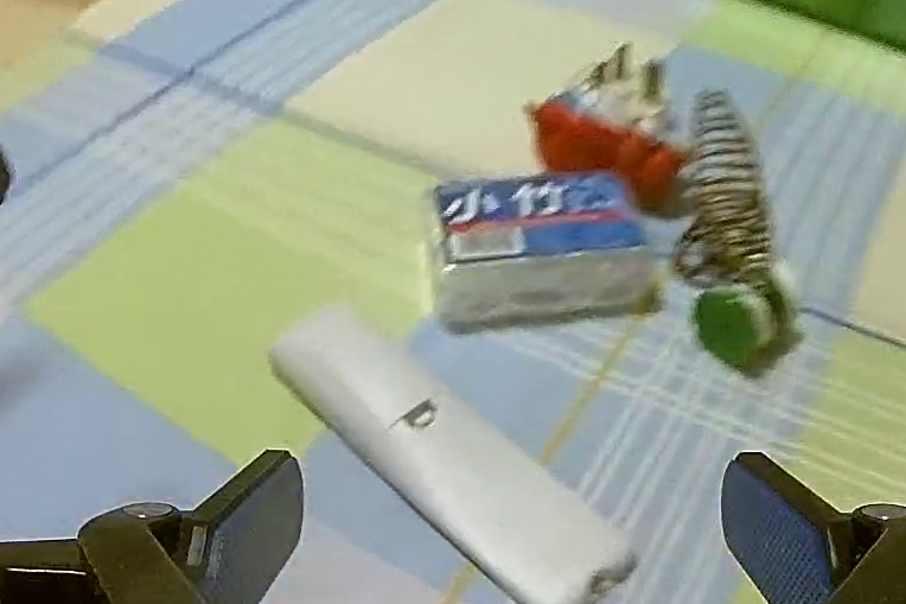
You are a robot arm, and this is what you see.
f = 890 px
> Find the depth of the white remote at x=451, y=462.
10.8 inches
